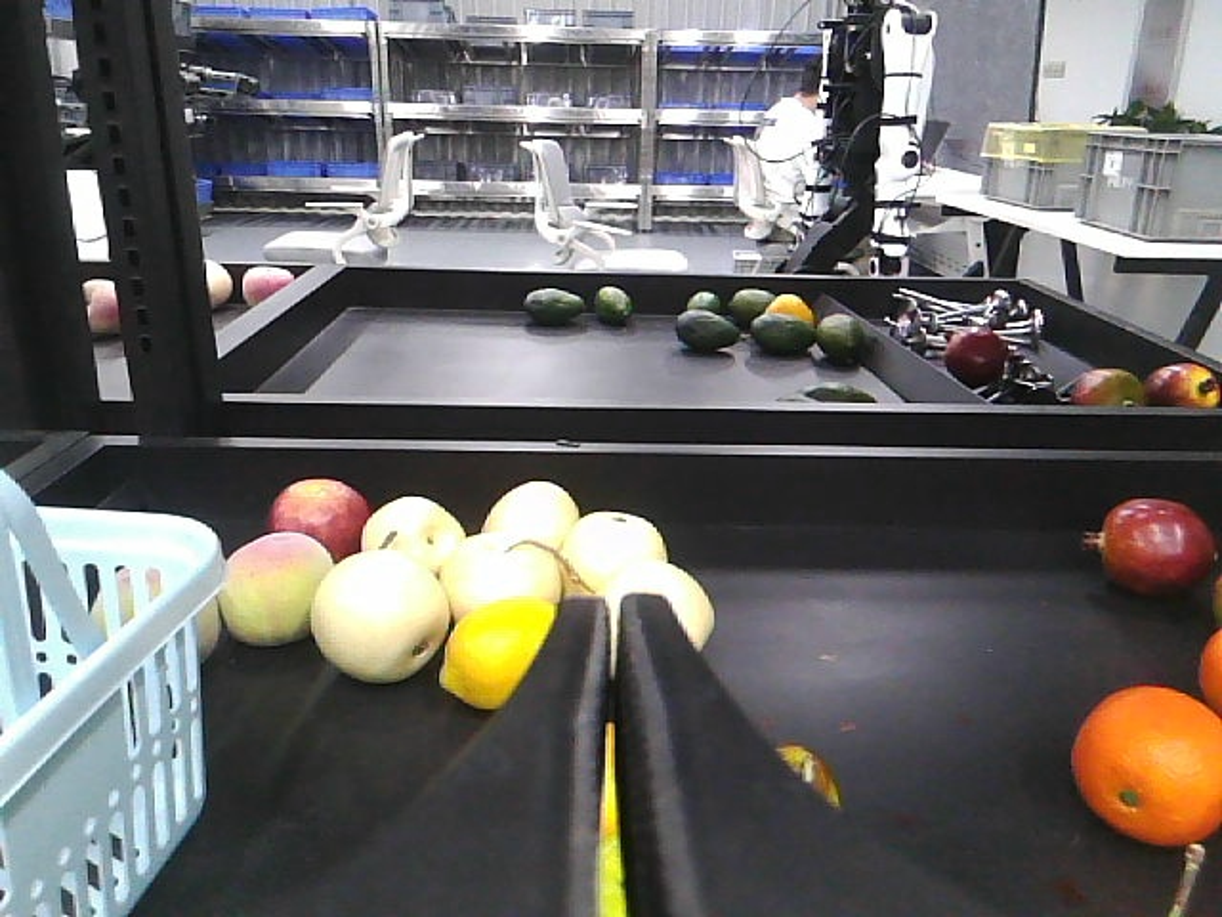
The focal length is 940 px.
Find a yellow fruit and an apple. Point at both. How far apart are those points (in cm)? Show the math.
Yellow fruit: at (493, 644), depth ≈ 56.2 cm
Apple: at (379, 619), depth ≈ 58.2 cm
Difference in the image plane ≈ 7.4 cm
Depth difference = 58.2 - 56.2 = 2.0 cm
Distance = √(difference in the image plane² + depth difference²) = √(7.4² + 2.0²) = 7.7 cm
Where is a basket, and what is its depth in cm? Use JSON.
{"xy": [100, 717], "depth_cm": 38.4}
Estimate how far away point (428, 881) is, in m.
0.061
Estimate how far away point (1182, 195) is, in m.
2.081
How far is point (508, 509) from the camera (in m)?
0.713
